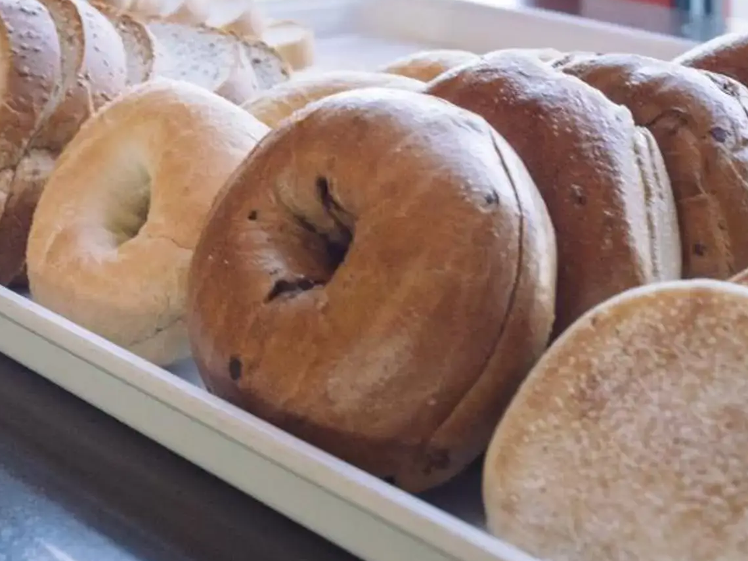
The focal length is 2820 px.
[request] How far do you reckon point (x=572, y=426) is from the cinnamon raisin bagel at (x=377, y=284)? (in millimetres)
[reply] 66
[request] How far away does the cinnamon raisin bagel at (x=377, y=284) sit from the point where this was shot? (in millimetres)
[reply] 750
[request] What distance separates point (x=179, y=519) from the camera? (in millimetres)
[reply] 758
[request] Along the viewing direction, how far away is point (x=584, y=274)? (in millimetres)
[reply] 762
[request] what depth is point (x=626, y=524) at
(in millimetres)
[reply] 699
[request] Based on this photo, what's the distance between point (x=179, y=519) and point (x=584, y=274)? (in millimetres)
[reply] 128
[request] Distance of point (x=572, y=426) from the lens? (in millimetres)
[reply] 716
